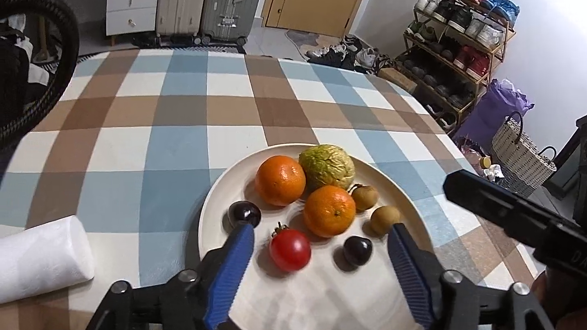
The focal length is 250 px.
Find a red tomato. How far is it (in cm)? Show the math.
Pixel: (289, 250)
Edges: (269, 242), (310, 259)
Span in pixels = sqrt((310 - 269)^2 + (259 - 242)^2) = 44 px
Physical span: about 3.4 cm
Depth = focal length * physical span / span in pixels = 250 * 3.4 / 44 = 19.3 cm
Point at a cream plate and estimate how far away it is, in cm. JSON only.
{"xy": [327, 321], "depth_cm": 17.2}
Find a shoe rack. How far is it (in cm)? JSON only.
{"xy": [458, 39], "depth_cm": 147.4}
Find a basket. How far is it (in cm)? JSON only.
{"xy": [519, 153], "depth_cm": 89.3}
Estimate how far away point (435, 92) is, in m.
1.58
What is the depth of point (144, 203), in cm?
18.8
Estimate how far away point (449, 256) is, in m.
0.27
